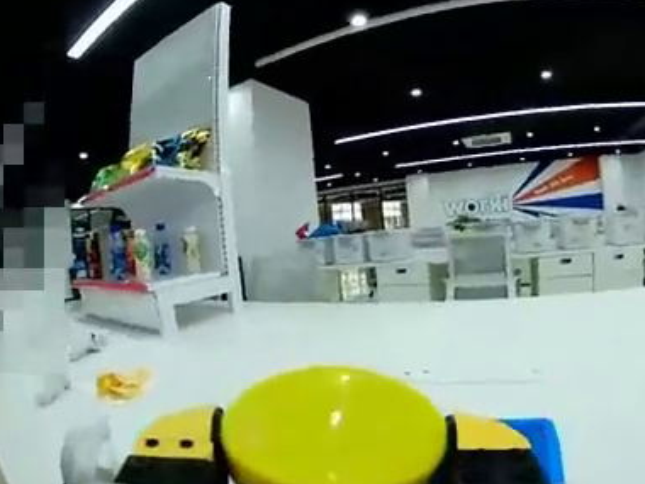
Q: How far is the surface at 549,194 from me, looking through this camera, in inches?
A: 211.8
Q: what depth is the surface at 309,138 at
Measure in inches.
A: 155.1
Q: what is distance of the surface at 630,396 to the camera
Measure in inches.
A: 12.7
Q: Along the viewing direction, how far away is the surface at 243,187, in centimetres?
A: 306.6
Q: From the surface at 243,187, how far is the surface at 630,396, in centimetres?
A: 304.2
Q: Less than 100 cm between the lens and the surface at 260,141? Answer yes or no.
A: no
